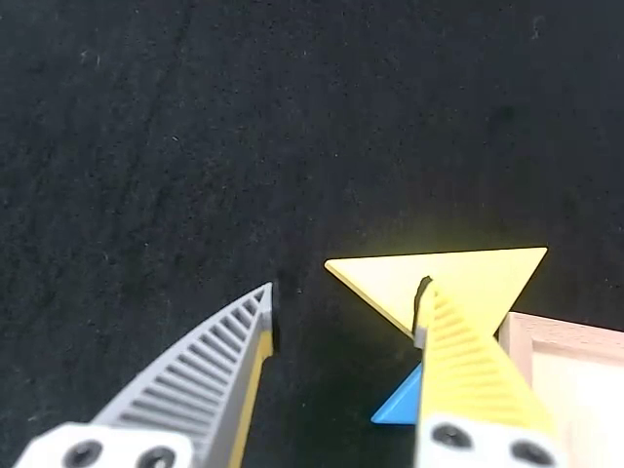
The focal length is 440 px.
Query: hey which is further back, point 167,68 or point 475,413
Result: I think point 167,68.
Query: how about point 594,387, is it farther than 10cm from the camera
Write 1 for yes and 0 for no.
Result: 1
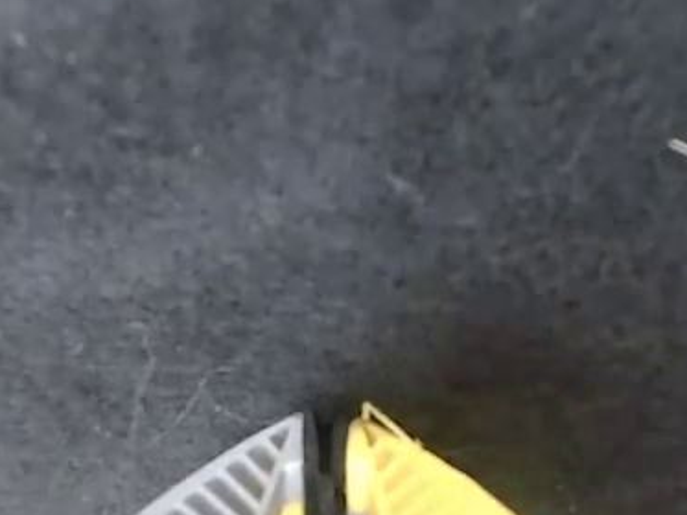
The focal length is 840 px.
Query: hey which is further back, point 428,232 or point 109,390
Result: I think point 109,390.
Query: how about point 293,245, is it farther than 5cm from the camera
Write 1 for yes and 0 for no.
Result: 1
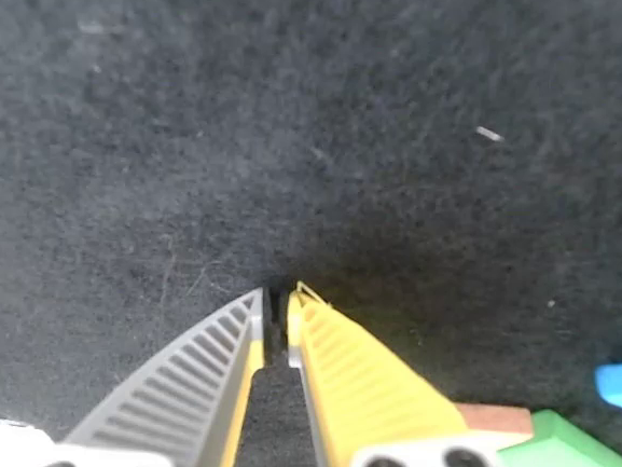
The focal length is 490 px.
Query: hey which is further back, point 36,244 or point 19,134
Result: I think point 36,244.
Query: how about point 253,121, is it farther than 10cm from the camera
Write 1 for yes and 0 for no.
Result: 0
